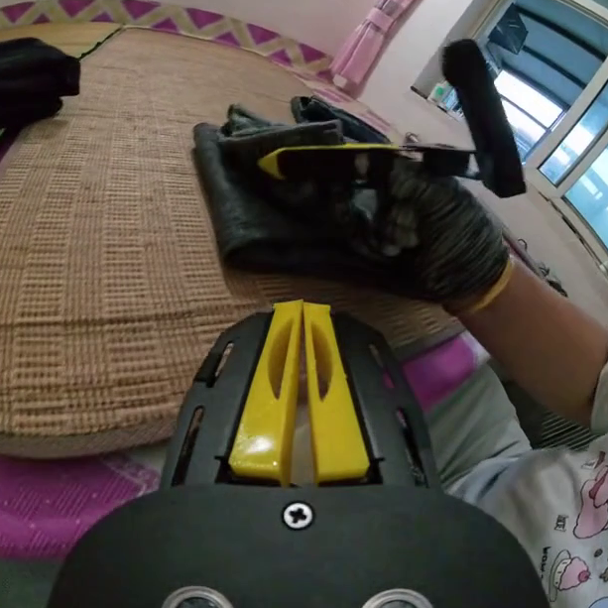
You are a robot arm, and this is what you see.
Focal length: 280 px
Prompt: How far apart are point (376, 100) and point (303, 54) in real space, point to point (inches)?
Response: It's about 25.8 inches.

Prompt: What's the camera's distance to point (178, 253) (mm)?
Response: About 225 millimeters from the camera.

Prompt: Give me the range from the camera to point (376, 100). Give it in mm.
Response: About 1495 millimeters.

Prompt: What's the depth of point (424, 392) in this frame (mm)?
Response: Somewhere near 275 millimeters.

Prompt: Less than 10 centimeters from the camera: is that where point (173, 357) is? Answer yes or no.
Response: no

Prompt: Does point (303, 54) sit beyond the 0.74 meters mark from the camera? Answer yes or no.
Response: yes

